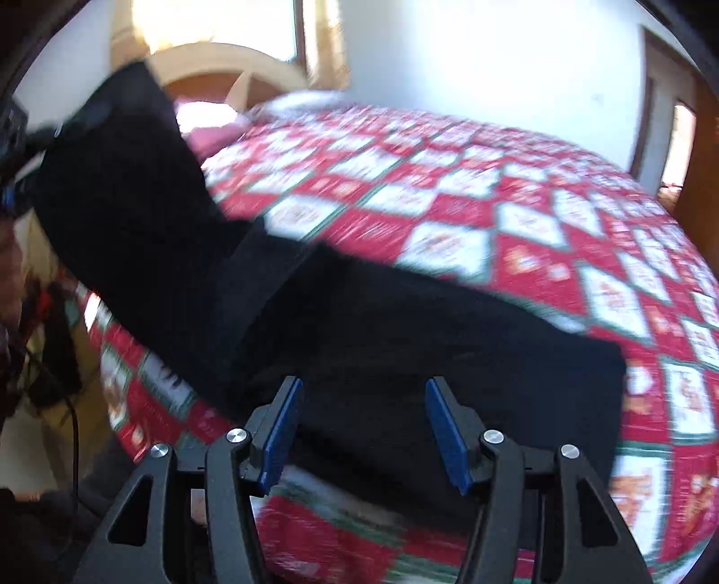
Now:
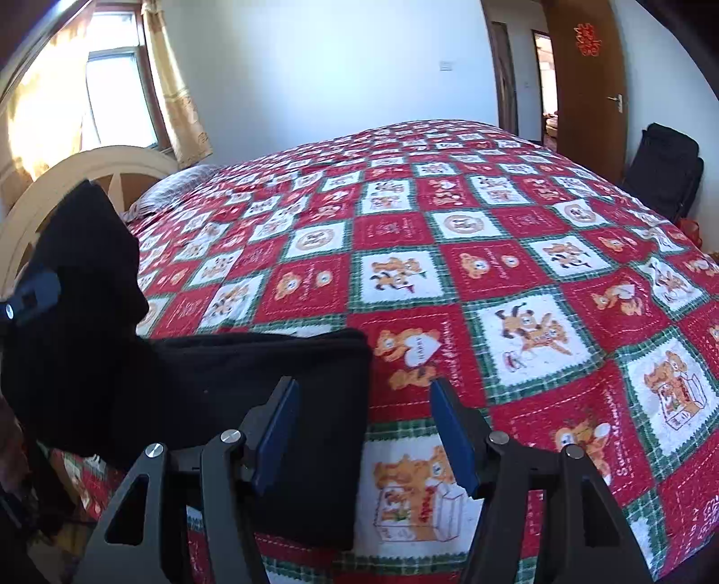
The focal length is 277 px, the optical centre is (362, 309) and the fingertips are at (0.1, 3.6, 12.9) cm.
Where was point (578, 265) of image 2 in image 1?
[709, 356]
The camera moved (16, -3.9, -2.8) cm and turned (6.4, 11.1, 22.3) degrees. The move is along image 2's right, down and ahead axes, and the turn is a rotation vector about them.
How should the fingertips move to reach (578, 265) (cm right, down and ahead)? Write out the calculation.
In image 1: (709, 356)
Lens distortion: too large to triangulate
Depth by eye: about 21.8 cm
Right of the camera: about 22.3 cm
Down from the camera: about -4.5 cm
Offset = (right, down, depth) - fingertips = (22.3, -4.5, 21.8) - (0.1, 3.6, 12.9) = (22.2, -8.1, 8.9) cm
If I closed now, would that point be between the fingertips? no
